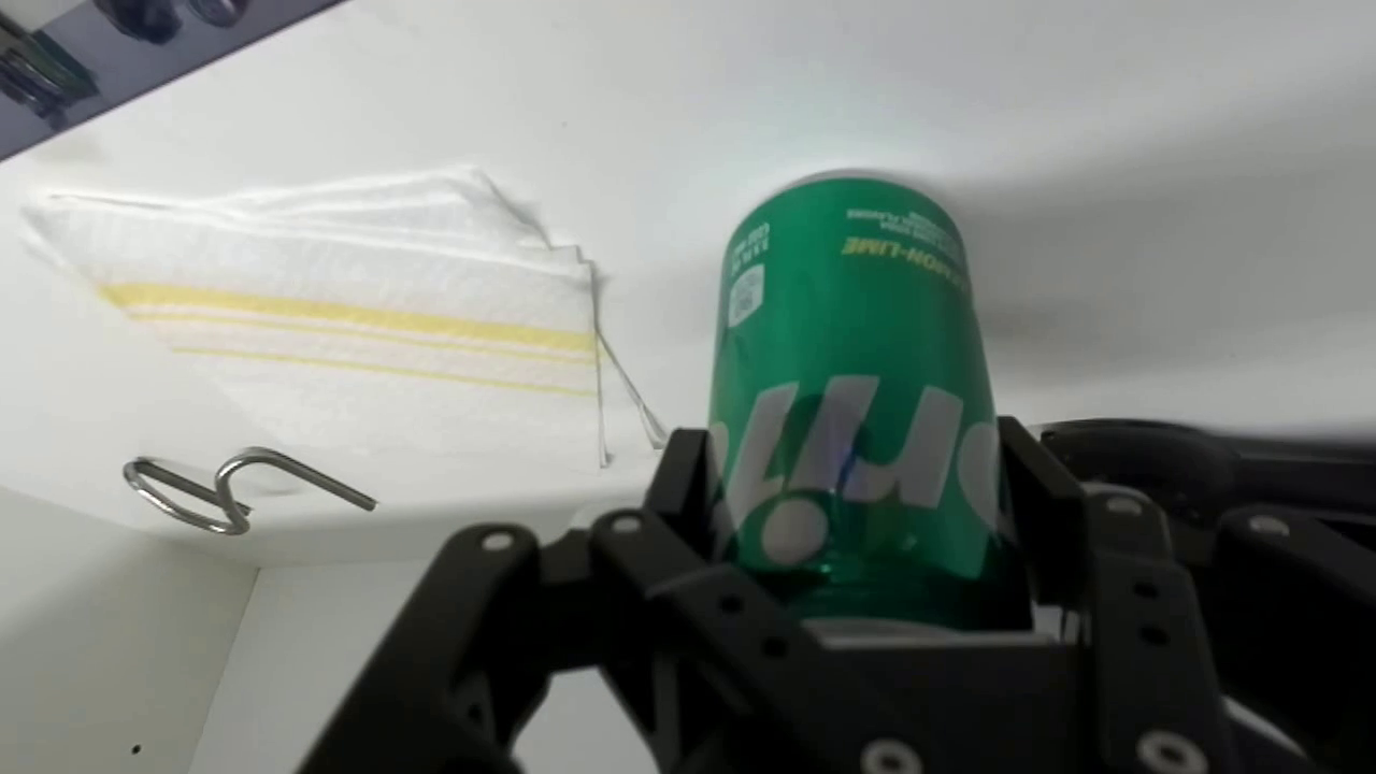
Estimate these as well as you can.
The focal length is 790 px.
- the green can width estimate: 5.4 cm.
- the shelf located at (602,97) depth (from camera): 15.9 cm.
